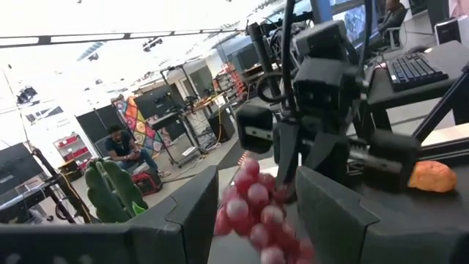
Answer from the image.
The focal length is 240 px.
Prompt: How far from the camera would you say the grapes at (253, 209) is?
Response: 19.1 centimetres

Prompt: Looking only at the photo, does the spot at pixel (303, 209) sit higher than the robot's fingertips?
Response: no

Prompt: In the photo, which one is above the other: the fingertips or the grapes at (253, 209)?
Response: the fingertips

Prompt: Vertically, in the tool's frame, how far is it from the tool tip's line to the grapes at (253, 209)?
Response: 6.7 centimetres down

